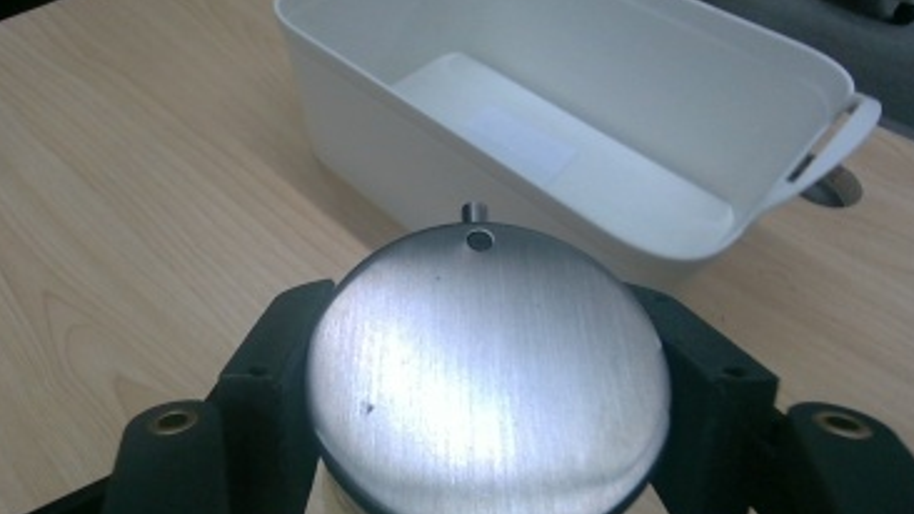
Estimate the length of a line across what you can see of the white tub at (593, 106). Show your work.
Actual size ≈ 23.8 cm
Edge pixels: (290, 49), (819, 175)
Size in the image = √((819 − 290)² + (175 − 49)²) = 544 px
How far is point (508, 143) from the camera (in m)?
0.361
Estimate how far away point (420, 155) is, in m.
0.255
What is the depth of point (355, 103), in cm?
26.7
